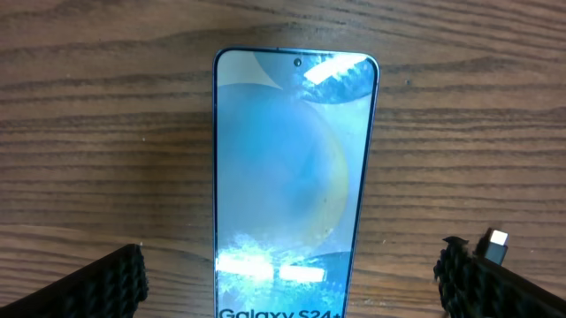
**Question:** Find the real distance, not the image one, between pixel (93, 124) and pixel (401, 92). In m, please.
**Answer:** 0.153 m

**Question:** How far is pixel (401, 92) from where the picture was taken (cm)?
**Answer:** 14.3 cm

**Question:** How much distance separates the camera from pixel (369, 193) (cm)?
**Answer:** 15.6 cm

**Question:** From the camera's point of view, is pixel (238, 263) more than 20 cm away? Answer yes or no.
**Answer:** No

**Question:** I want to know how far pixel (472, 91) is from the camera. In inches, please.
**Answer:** 5.7 in

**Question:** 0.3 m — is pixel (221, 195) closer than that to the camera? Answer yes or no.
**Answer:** Yes

